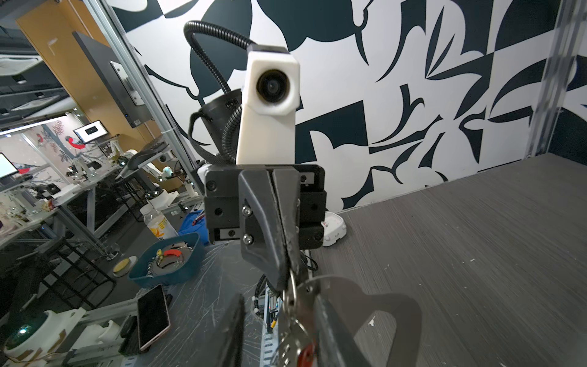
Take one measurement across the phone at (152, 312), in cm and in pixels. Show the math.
True span ~ 14.9 cm
Opposite edges: (152, 289), (154, 341)
Span in the image = sqrt((154 - 152)**2 + (341 - 289)**2) = 52 px
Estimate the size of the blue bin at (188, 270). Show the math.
True span ~ 25.5 cm
Opposite edges: (130, 271), (204, 253)
Span in the image = sqrt((204 - 130)**2 + (271 - 253)**2) = 76 px
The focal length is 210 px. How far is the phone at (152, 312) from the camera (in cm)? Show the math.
Distance = focal length * true span / span in the image = 210 * 14.9 / 52 = 60.2 cm
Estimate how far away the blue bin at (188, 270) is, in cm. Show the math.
Distance = focal length * true span / span in the image = 210 * 25.5 / 76 = 70.5 cm
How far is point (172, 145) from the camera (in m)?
0.623
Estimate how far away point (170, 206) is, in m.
1.155
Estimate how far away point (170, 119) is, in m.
0.601
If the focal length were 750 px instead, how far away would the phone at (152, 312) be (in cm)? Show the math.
Distance = focal length * true span / span in the image = 750 * 14.9 / 52 = 214.9 cm
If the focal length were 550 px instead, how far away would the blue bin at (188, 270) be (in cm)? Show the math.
Distance = focal length * true span / span in the image = 550 * 25.5 / 76 = 184.5 cm
